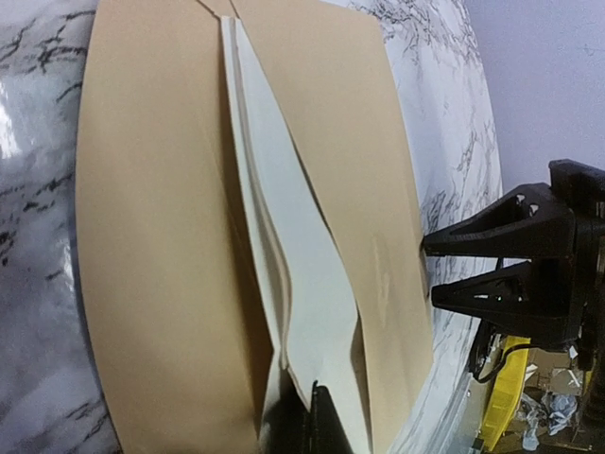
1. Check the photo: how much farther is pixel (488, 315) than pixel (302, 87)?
57 mm
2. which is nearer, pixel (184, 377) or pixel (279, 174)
pixel (184, 377)
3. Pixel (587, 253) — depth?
112 mm
